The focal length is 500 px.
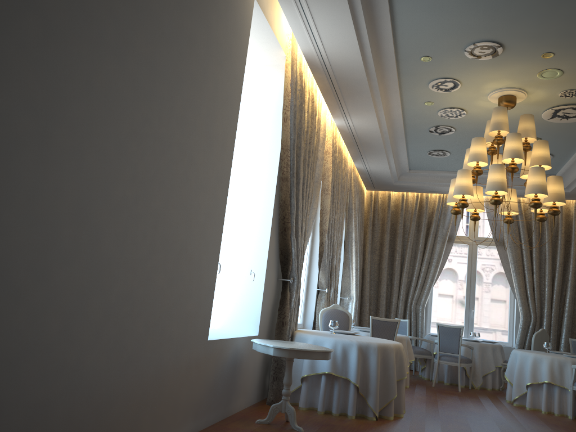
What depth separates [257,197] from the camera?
5.95m

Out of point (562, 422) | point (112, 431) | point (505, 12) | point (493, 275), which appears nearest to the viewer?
point (112, 431)

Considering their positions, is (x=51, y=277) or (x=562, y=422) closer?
(x=51, y=277)

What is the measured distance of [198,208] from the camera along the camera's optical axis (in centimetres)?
400

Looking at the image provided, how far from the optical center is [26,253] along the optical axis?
233 centimetres

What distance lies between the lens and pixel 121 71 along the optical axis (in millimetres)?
2931

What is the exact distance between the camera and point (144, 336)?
3.35 metres

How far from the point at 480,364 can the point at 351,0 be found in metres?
7.18

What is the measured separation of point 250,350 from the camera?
5.41 meters

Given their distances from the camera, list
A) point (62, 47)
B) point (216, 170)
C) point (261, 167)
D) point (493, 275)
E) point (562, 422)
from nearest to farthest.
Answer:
point (62, 47) < point (216, 170) < point (261, 167) < point (562, 422) < point (493, 275)

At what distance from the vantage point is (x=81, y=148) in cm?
264

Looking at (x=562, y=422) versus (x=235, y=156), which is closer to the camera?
(x=235, y=156)

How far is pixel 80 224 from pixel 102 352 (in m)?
0.80

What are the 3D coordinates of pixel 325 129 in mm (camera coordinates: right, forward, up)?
(625, 8213, 1422)

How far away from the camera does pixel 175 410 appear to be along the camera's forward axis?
3836 millimetres

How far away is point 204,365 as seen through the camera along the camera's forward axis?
4297 millimetres

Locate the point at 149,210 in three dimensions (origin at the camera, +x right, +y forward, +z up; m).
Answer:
(-0.92, 3.31, 0.04)

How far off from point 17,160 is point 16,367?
955mm

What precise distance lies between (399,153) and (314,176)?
10.5ft

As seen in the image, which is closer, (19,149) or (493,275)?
(19,149)

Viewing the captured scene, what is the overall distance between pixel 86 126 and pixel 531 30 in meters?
4.80

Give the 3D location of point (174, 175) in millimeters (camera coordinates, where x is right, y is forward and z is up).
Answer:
(-821, 3597, 294)

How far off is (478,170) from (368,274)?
220 inches
